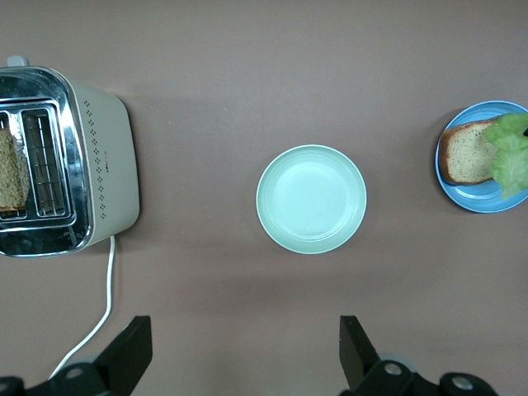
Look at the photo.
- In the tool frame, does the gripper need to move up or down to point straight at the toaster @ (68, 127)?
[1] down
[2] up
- [2]
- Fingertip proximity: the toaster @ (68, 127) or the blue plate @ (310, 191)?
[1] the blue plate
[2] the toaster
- [2]
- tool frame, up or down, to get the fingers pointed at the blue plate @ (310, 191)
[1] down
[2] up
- [2]
